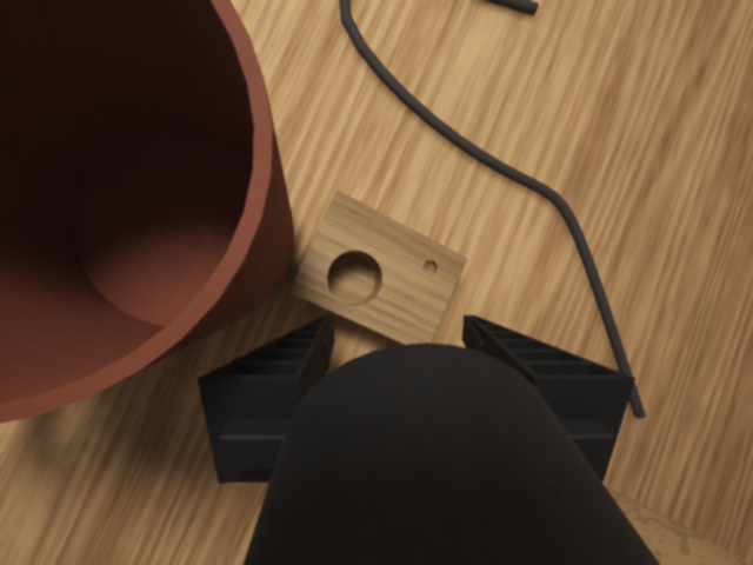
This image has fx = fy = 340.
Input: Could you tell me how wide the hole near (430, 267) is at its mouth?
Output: roughly 7 mm
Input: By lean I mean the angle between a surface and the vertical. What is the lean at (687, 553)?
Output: roughly 1°
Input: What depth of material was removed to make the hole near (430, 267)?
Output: roughly 3 mm
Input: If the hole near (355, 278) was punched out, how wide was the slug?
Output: roughly 24 mm
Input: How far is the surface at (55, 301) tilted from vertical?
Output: roughly 0°
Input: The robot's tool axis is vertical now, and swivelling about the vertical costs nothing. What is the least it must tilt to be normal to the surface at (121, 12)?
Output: roughly 90°
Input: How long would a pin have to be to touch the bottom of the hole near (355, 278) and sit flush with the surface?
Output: roughly 17 mm
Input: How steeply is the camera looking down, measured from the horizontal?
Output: roughly 79°
